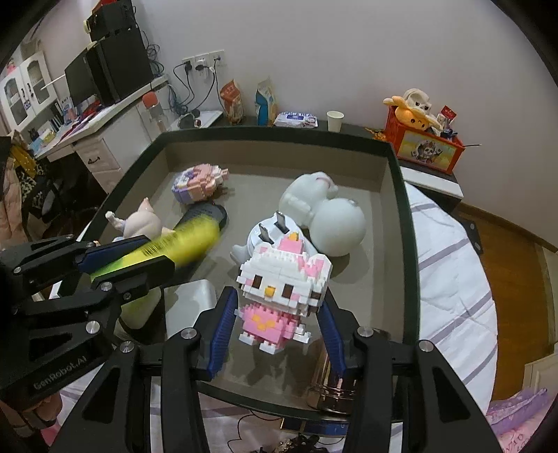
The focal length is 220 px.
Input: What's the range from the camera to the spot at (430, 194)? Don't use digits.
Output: Sixty-eight centimetres
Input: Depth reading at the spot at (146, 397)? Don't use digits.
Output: Five centimetres
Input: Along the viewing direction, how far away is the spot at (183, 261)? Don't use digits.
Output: Fourteen centimetres
